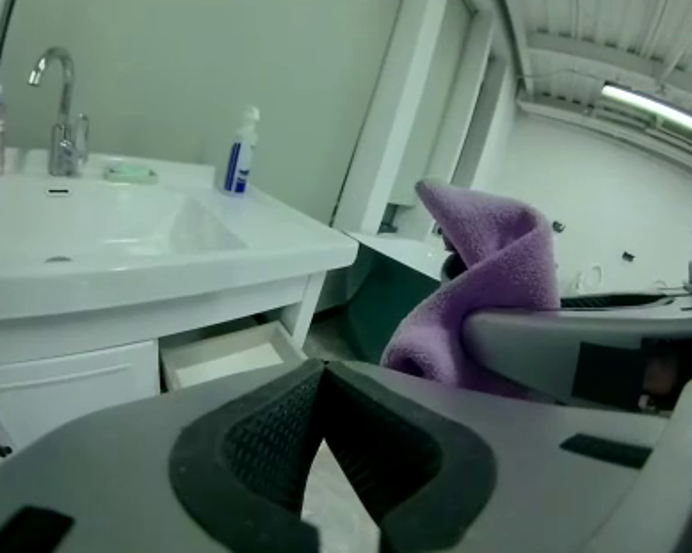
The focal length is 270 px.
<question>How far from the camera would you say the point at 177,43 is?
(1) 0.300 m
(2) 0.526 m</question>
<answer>(2)</answer>
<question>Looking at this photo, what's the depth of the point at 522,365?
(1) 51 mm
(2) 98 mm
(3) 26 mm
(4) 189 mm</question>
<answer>(2)</answer>
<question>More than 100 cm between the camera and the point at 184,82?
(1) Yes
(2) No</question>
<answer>(2)</answer>
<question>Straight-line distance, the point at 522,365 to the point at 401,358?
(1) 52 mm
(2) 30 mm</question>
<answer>(1)</answer>
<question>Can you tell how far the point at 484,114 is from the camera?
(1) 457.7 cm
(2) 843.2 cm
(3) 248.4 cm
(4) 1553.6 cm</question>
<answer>(3)</answer>
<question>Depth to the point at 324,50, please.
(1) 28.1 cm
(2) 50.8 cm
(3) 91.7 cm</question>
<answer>(3)</answer>
